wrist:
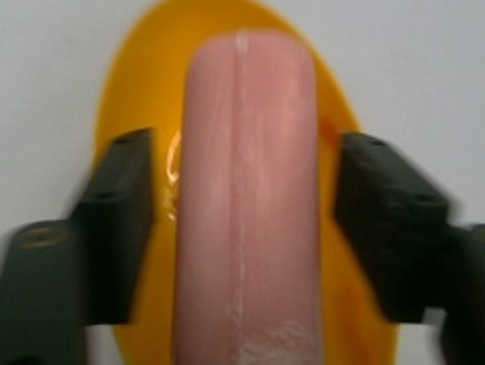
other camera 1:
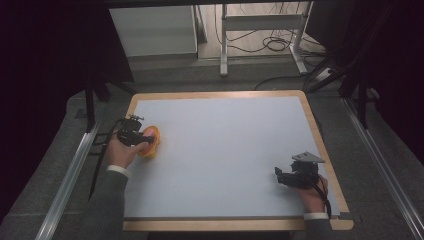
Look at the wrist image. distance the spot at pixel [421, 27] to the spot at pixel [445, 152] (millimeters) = 55
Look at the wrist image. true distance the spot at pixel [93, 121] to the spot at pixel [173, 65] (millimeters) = 54
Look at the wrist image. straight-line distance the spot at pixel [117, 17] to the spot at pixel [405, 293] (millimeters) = 150
